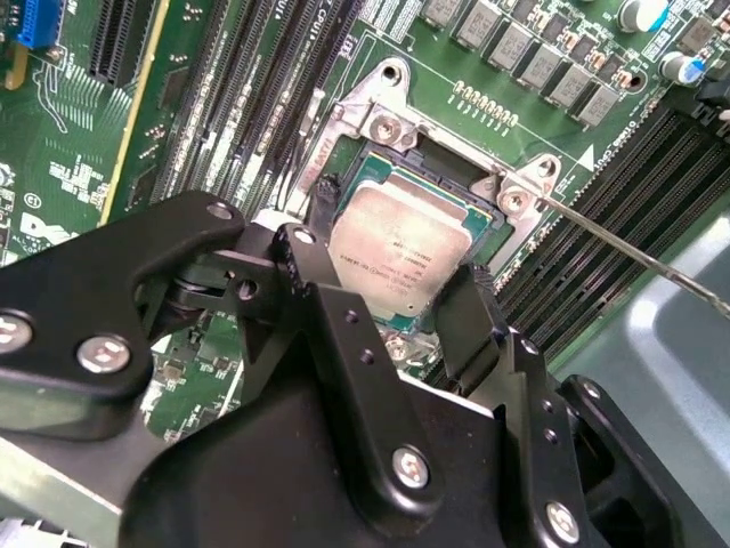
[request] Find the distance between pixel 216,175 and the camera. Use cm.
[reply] 13.8
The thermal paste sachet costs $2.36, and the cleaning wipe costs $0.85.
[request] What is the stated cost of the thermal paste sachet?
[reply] The thermal paste sachet costs $2.36.
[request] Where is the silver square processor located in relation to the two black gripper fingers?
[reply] The processor is between the two black gripper fingers.
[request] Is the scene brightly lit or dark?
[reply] The scene is brightly lit.
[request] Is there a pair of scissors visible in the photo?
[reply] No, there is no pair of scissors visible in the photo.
